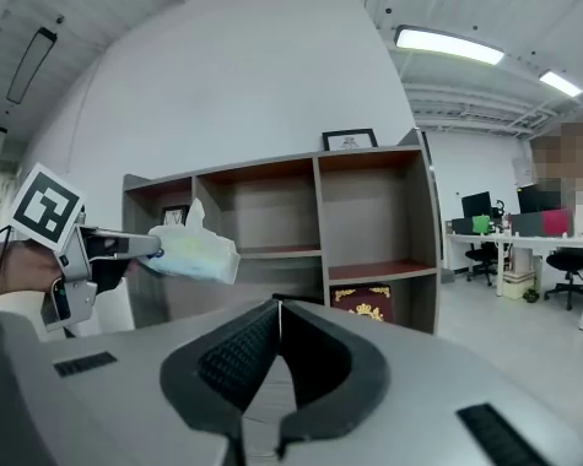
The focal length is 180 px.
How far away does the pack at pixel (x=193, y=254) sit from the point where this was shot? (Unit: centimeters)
25.0 cm
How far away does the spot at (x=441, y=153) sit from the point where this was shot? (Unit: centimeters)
256.5 cm
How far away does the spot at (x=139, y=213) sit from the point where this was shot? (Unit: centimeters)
53.6 cm
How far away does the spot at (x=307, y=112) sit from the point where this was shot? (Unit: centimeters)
50.9 cm
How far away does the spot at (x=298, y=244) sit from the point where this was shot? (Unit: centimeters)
52.7 cm
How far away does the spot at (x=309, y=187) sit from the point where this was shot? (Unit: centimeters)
51.7 cm
